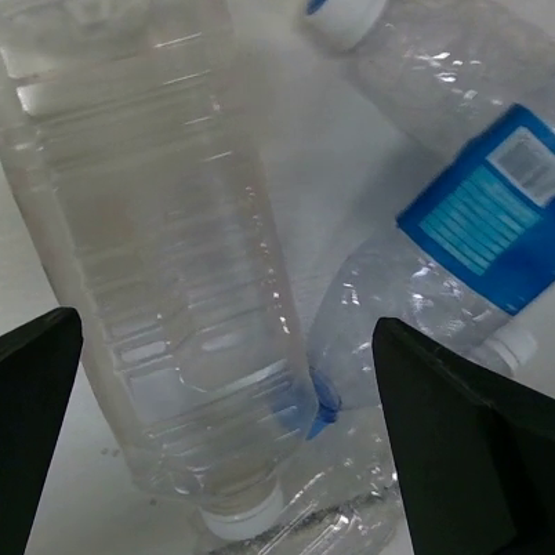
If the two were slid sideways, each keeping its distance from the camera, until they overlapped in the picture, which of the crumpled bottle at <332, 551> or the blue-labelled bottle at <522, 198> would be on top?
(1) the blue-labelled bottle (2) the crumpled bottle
1
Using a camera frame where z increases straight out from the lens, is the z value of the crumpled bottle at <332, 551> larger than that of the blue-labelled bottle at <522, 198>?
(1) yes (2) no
1
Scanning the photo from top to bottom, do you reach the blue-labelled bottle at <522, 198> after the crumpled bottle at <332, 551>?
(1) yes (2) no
2
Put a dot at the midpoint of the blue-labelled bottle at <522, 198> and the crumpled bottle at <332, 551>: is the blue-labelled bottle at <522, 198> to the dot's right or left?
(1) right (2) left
1
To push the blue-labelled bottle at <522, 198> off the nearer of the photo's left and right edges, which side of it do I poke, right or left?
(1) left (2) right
1
